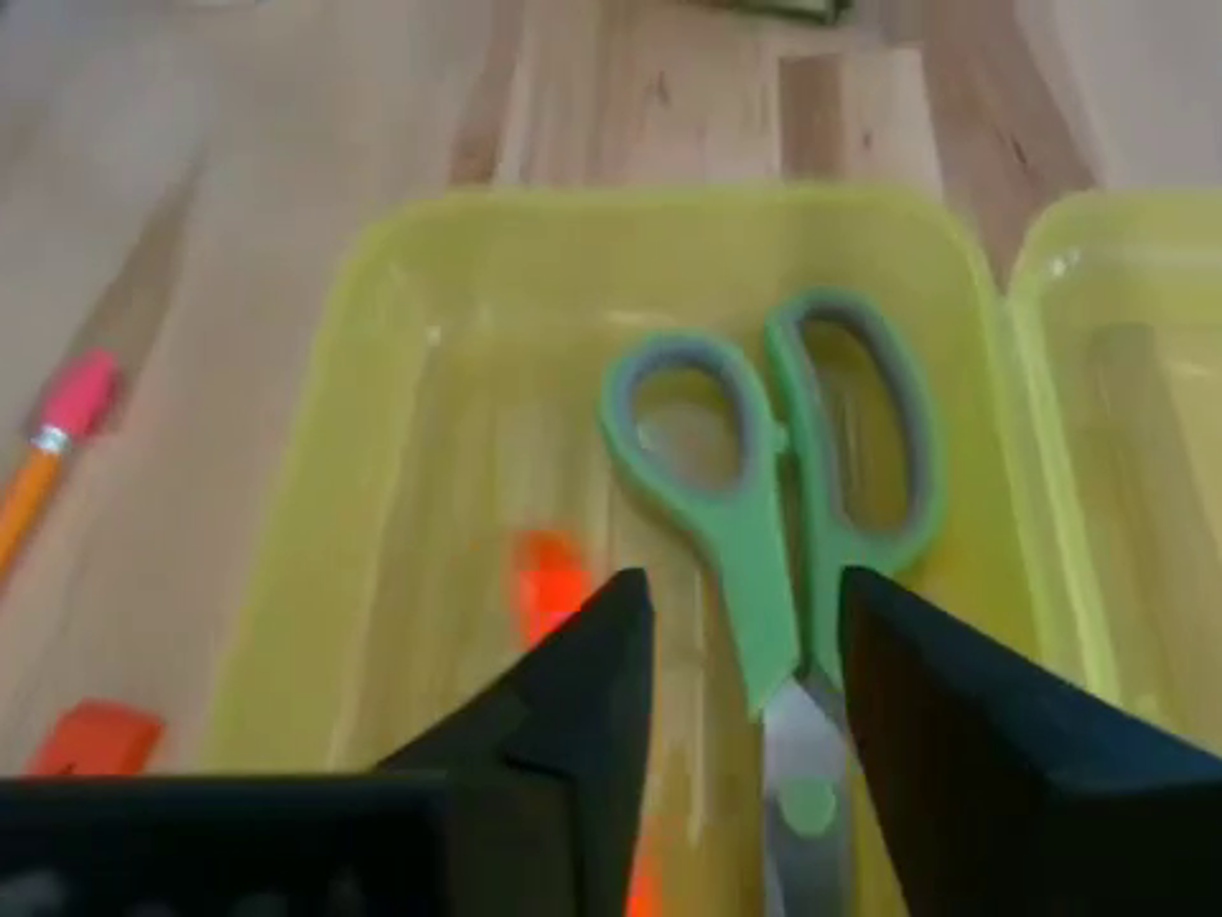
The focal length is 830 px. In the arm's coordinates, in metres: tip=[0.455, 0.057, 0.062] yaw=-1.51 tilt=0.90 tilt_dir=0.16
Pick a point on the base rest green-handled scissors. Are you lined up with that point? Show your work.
Base rest green-handled scissors: at (790, 658)
Where the gripper would land if lowered vertically: (772, 713)
Error right in the image ≈ 0.004 m
Error up in the image ≈ 0.011 m
Image right, in the arm's axes = (cos(yaw), sin(yaw)) = (cos(-1.51), sin(-1.51)) = (0.061, -0.998)
Image up, in the arm's axes = (-sin(yaw), cos(yaw)) = (0.998, 0.061)
Move = error right × image right + error up × image up = 0.004 × (0.061, -0.998) + 0.011 × (0.998, 0.061) = (0.011, -0.003) m
New position = tip + move = (0.455, 0.057) + (0.011, -0.003) = (0.466, 0.054) m
Length of the move = √(0.011² + (-0.003)²) = 0.011 m
Lined up (within 0.02 m)? 0.011 < 0.02, so yes
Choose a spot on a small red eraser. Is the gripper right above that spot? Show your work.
Small red eraser: at (82, 393)
Where the gripper would land if lowered vertically: (772, 713)
Error right in the image ≈ -0.184 m
Error up in the image ≈ 0.091 m
Image right, in the arm's axes = (cos(yaw), sin(yaw)) = (cos(-1.51), sin(-1.51)) = (0.061, -0.998)
Image up, in the arm's axes = (-sin(yaw), cos(yaw)) = (0.998, 0.061)
Move = error right × image right + error up × image up = -0.184 × (0.061, -0.998) + 0.091 × (0.998, 0.061) = (0.080, 0.189) m
New position = tip + move = (0.455, 0.057) + (0.080, 0.189) = (0.535, 0.246) m
Length of the move = √(0.080² + 0.189²) = 0.205 m
Lined up (within 0.02 m)? 0.205 ≥ 0.02, so no
